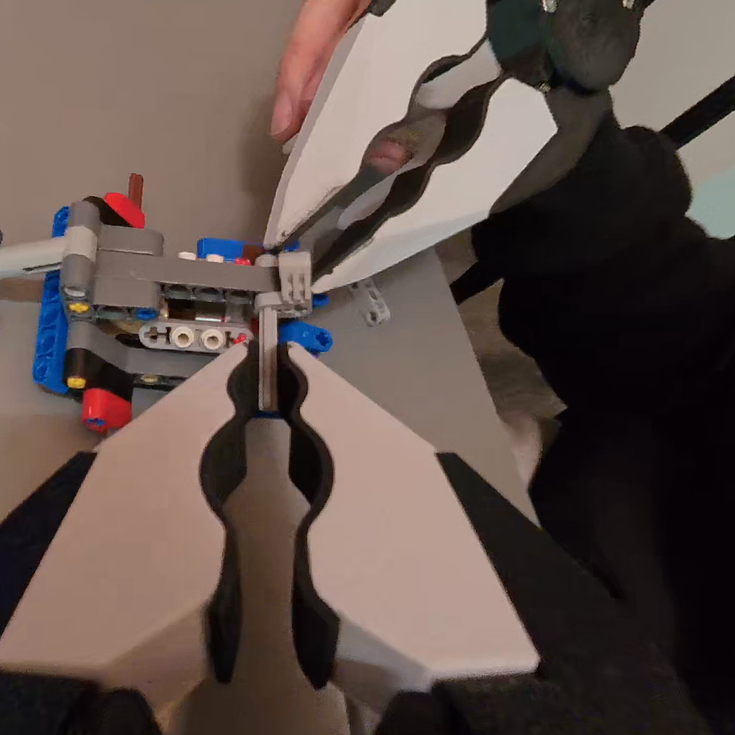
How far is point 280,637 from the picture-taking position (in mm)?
154

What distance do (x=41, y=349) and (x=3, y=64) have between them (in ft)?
0.372

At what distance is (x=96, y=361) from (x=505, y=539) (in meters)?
0.105

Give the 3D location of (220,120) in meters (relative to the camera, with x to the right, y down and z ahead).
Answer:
(-0.065, -0.104, 0.240)

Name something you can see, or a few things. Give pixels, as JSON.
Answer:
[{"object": "thin grey axle", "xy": [267, 376]}]

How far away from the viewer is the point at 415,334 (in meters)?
0.262

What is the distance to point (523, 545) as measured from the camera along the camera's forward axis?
83 mm

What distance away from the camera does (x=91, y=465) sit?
0.086 metres

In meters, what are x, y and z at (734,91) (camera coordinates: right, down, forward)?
(0.299, -0.227, 0.557)

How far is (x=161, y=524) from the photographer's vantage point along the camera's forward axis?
7.7 centimetres

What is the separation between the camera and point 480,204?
18.1 centimetres

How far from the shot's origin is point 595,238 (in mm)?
313

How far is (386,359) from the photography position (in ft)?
0.789
